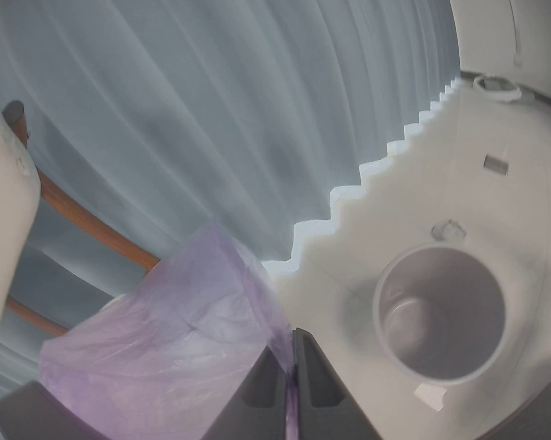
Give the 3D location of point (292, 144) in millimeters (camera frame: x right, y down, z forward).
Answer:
(42, -190, 453)

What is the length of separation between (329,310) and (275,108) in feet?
1.798

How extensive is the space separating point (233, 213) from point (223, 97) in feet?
0.886

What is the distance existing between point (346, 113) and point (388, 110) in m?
0.345

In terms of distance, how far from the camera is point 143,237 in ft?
1.068

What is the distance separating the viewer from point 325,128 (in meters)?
0.559

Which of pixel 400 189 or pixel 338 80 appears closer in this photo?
pixel 338 80

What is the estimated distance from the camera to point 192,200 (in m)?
0.413

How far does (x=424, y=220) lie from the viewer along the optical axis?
535 mm

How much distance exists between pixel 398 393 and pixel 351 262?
15.50 inches

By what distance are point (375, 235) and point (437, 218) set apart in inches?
9.38

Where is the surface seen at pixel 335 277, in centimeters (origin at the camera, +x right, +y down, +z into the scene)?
(19.1, 18.1, 55.5)

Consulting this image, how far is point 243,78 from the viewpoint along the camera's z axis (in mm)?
350

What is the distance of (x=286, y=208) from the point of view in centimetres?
61.4

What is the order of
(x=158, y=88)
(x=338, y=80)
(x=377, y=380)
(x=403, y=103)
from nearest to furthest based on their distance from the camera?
1. (x=158, y=88)
2. (x=377, y=380)
3. (x=338, y=80)
4. (x=403, y=103)

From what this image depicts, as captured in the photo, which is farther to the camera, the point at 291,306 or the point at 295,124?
the point at 291,306

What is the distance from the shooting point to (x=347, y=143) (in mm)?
581

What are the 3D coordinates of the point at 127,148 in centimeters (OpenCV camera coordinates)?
(-27.5, -13.8, 28.8)

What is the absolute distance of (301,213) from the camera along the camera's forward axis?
0.629 m

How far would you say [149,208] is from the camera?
0.317 metres

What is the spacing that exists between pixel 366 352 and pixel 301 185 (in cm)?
48.7

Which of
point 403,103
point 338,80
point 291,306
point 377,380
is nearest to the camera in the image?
point 377,380

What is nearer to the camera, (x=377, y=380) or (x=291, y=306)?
(x=377, y=380)
